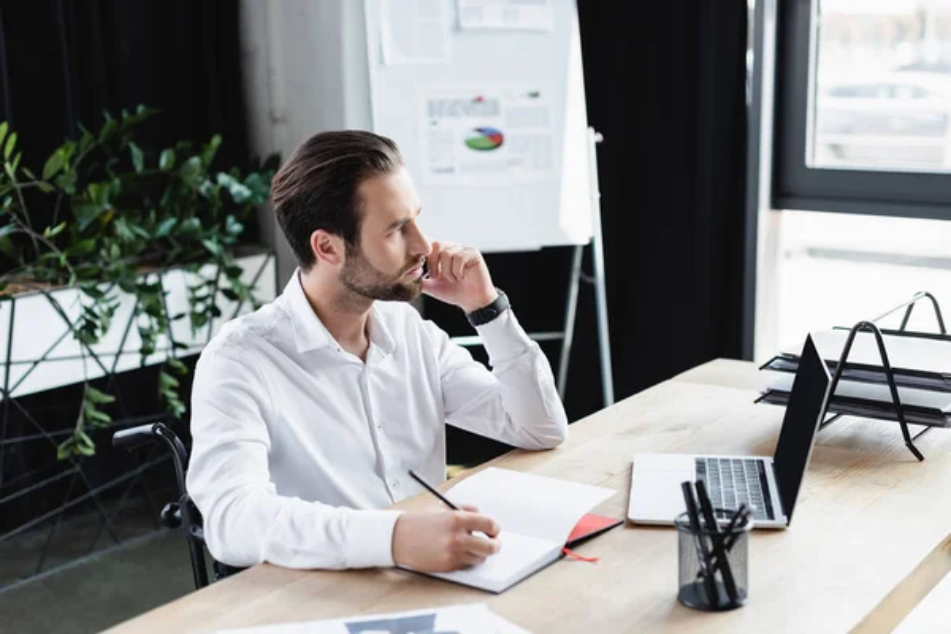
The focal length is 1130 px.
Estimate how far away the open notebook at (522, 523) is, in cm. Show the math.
Edges: (431, 575), (613, 491)
Actual size across the line of sight: about 28.8 cm
Apparent size = sqrt((613 - 431)^2 + (575 - 491)^2) = 200 px
Depth = focal length * actual size / apparent size = 1130 * 28.8 / 200 = 162.7 cm
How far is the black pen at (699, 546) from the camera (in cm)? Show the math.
Edges: (691, 483), (710, 610)
Actual size across the line of sight: about 15.4 cm
Apparent size = sqrt((710 - 691)^2 + (610 - 483)^2) = 128 px
Depth = focal length * actual size / apparent size = 1130 * 15.4 / 128 = 136.0 cm
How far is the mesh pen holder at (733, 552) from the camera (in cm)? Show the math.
Edges: (717, 510), (717, 611)
Actual size across the line of sight: about 12.0 cm
Apparent size = 611 - 510 = 101 px
Depth = focal length * actual size / apparent size = 1130 * 12.0 / 101 = 134.3 cm
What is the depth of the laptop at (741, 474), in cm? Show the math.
Edges: (627, 520), (830, 380)
Actual size across the line of sight: about 37.9 cm
Apparent size = sqrt((830 - 627)^2 + (520 - 380)^2) = 247 px
Depth = focal length * actual size / apparent size = 1130 * 37.9 / 247 = 173.4 cm
